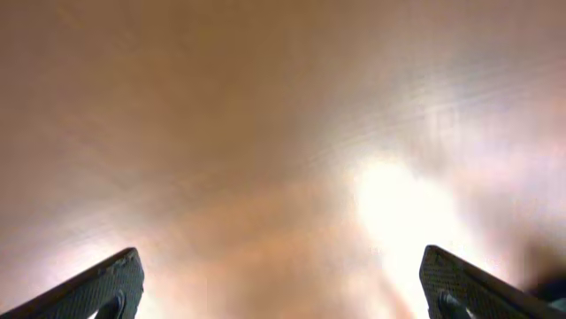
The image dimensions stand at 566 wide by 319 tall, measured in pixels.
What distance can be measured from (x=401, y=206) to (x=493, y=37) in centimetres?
16.9

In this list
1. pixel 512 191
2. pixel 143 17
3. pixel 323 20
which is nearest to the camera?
pixel 143 17

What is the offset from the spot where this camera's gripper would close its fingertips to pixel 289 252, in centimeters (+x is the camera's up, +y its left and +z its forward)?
(-5.4, -0.6, 17.8)

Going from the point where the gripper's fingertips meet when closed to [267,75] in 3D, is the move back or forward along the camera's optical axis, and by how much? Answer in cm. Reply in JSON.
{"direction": "forward", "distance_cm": 11.4}

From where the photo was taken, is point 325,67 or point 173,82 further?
point 325,67

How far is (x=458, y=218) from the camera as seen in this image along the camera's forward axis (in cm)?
31.4

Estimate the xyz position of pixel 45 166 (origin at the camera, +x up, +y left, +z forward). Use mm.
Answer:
(-4, 164, 195)

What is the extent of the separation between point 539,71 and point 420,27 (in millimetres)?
141

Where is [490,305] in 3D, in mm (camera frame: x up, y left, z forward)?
(-33, -47, 65)

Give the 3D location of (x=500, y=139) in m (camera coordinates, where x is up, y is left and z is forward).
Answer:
(0.021, -0.218, 0.287)

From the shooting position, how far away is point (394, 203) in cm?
28.3

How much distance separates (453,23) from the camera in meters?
0.230

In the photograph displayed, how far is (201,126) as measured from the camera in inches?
8.30

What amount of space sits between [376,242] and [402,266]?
56 millimetres

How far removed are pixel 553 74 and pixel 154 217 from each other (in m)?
0.386

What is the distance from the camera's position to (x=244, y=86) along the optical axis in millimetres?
208

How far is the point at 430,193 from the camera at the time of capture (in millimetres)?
290

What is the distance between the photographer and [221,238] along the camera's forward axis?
24.9 cm

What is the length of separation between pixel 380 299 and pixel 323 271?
94mm

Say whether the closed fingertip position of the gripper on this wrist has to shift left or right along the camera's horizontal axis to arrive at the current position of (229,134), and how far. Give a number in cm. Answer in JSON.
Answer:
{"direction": "left", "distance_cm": 4.1}

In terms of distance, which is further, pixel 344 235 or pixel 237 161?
pixel 344 235

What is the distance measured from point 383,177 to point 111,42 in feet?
0.779

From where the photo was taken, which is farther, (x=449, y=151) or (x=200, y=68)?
(x=449, y=151)

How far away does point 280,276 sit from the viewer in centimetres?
28.2

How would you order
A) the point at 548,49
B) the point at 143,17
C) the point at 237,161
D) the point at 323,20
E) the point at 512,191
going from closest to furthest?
the point at 143,17 < the point at 323,20 < the point at 237,161 < the point at 548,49 < the point at 512,191

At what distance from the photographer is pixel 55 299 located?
6.2 centimetres

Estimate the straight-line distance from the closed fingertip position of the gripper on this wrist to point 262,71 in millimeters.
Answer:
149
